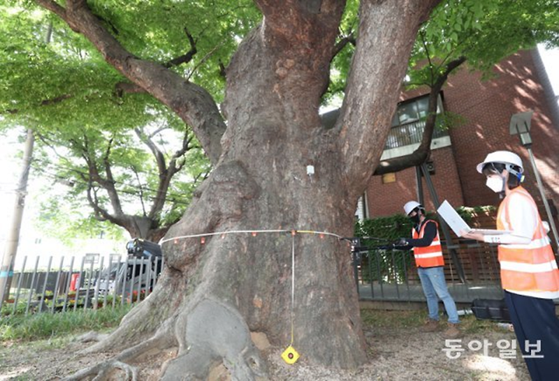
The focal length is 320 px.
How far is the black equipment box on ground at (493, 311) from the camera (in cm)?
295.5
